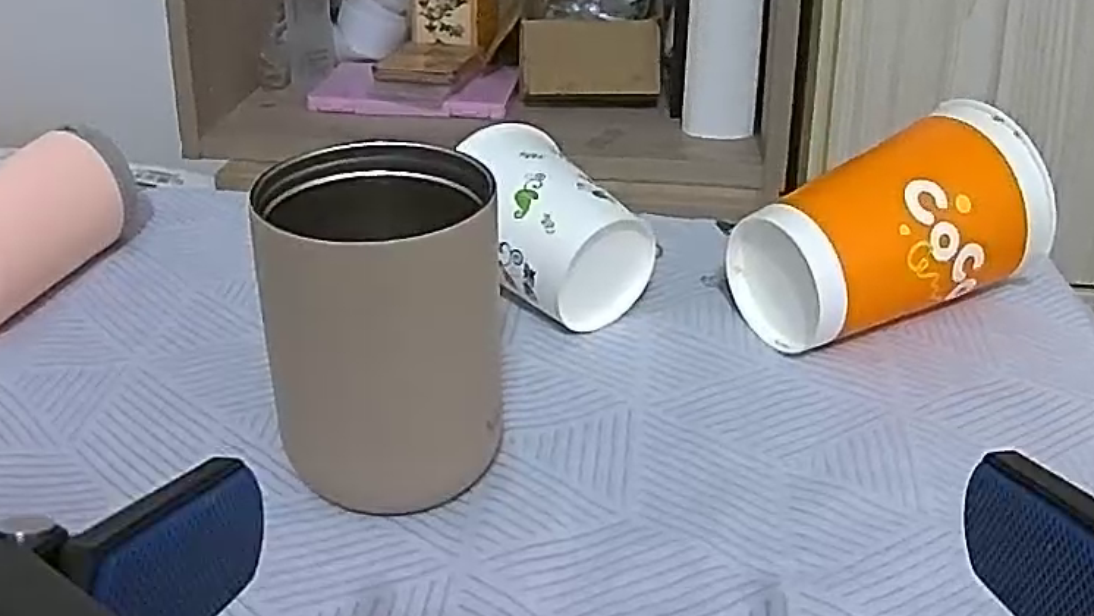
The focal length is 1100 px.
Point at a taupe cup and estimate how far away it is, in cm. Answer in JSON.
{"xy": [379, 326], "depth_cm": 30.4}
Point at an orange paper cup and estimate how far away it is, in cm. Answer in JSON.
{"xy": [896, 245], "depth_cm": 42.5}
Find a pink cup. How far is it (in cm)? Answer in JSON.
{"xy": [16, 253], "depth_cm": 41.4}
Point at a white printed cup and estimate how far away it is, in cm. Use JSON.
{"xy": [562, 241], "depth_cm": 42.5}
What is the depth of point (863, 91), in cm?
72.3
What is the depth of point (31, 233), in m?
0.422
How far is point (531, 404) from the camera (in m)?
0.402
